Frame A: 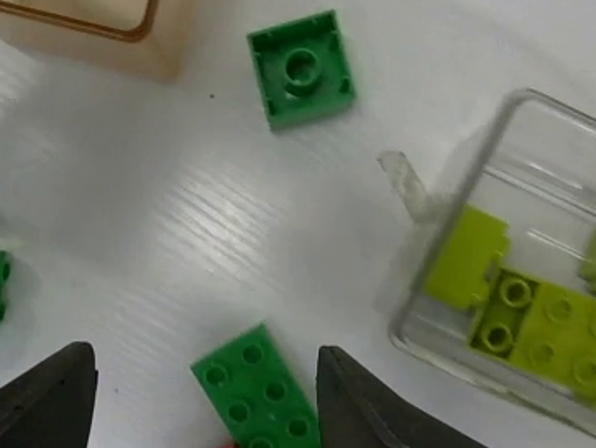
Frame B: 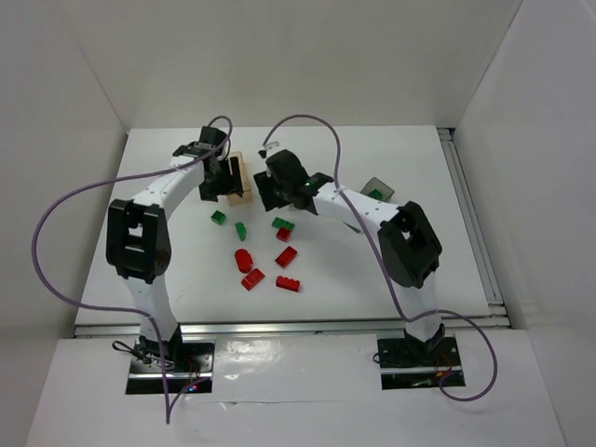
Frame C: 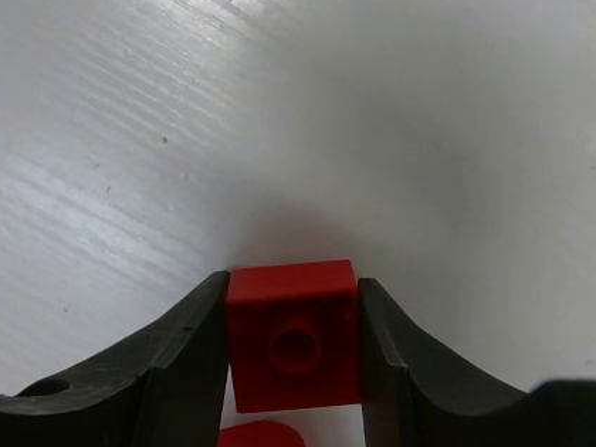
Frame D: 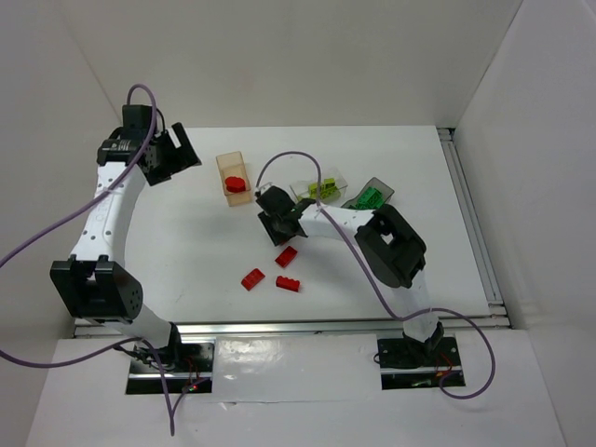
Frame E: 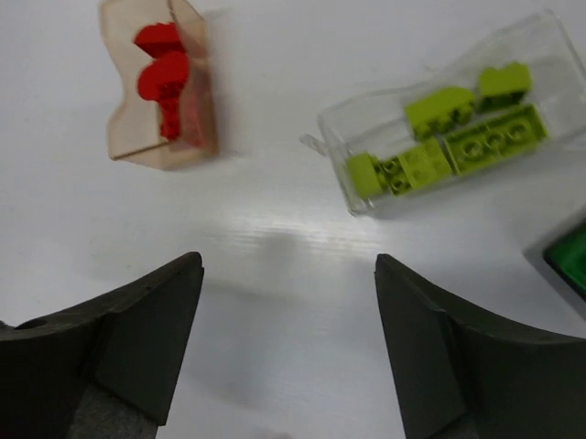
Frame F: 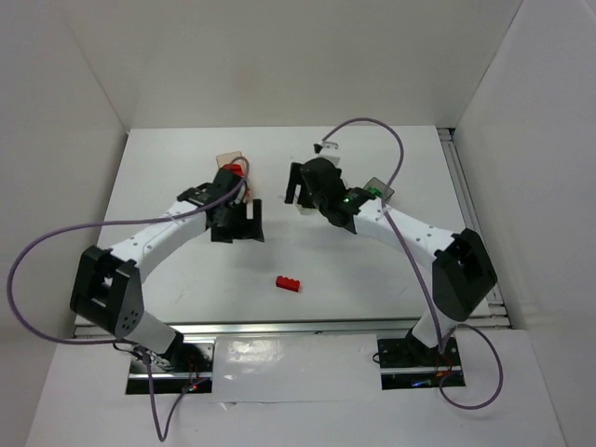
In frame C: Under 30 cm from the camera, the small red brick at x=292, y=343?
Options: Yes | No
Yes
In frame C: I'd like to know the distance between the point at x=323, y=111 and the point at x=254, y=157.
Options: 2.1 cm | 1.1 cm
2.1 cm
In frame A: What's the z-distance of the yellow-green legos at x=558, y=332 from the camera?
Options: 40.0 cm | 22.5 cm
22.5 cm
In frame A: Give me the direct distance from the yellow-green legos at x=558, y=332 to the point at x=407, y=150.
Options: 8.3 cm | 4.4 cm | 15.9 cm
8.3 cm
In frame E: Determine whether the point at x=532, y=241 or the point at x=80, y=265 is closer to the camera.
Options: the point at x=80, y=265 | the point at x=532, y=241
the point at x=532, y=241
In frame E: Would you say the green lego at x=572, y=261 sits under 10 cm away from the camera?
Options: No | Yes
No
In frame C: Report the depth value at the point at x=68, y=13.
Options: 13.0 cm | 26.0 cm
13.0 cm
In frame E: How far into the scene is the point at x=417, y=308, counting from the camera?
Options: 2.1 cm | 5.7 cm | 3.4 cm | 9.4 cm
9.4 cm
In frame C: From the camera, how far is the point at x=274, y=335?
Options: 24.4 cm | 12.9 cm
12.9 cm
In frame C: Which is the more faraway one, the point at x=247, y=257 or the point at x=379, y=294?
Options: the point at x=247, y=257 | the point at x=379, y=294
the point at x=247, y=257
